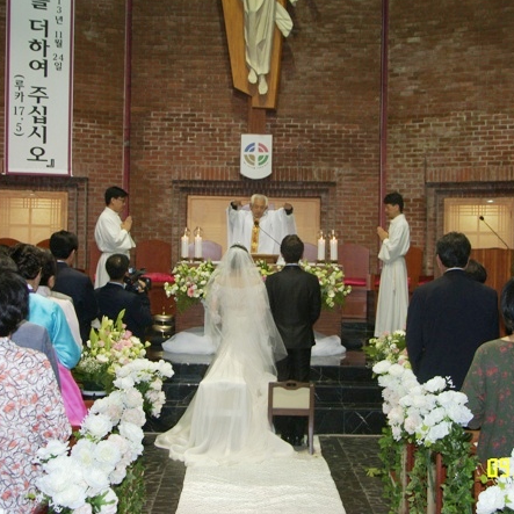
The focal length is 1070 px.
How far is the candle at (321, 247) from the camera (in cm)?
1155.0
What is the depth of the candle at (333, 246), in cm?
1220.0
